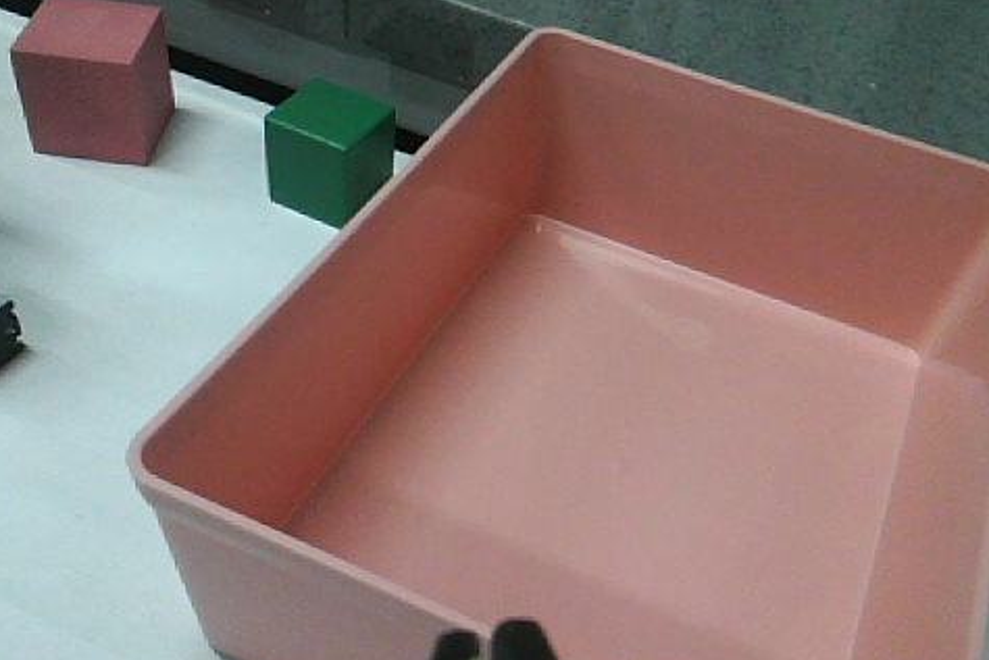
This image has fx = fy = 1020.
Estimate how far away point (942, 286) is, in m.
0.486
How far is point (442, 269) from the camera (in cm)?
46.6
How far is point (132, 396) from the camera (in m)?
0.442
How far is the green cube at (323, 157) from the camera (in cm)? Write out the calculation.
Actual size ≈ 6.5 cm
Opposite edges: (303, 212), (348, 91)
Size in pixels = √((348 - 303)² + (212 - 91)²) = 129 px
Depth = focal length · actual size / size in pixels = 1020 · 6.5 / 129 = 51.4 cm
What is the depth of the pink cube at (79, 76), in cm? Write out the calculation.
Actual size ≈ 8.1 cm
Opposite edges: (15, 70), (172, 87)
Size in pixels = √((172 - 15)² + (87 - 70)²) = 158 px
Depth = focal length · actual size / size in pixels = 1020 · 8.1 / 158 = 52.3 cm
